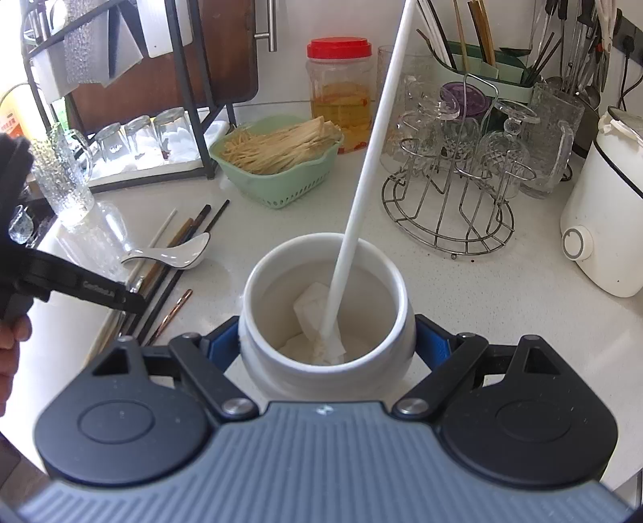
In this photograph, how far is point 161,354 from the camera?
0.076 meters

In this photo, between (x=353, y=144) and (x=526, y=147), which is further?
(x=353, y=144)

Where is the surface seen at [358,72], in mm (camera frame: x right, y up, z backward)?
(46, 242, -361)

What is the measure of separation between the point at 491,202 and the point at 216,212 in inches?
13.88

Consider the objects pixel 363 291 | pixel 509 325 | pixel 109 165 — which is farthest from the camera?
pixel 109 165

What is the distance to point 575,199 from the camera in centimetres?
27.0

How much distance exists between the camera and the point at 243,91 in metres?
0.388

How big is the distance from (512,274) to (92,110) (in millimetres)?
697

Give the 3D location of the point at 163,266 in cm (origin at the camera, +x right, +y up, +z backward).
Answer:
(-17.7, -2.0, -29.2)

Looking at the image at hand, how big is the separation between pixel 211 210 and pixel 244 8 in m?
0.303

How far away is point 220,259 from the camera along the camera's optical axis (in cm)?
30.1

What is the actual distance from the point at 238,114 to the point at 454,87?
390mm

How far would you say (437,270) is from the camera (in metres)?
0.281

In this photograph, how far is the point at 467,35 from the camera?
0.358 meters

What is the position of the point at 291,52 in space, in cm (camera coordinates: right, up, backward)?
(-5.5, 32.3, -41.6)

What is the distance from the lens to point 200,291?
273mm

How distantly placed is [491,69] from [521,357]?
42.6 cm

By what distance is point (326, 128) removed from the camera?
0.302m

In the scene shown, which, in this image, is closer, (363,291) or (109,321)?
(363,291)

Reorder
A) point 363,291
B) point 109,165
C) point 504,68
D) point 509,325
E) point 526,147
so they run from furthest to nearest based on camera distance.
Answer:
1. point 109,165
2. point 504,68
3. point 526,147
4. point 509,325
5. point 363,291

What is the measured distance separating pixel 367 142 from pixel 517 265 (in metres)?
0.287

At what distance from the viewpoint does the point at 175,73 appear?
0.370 m
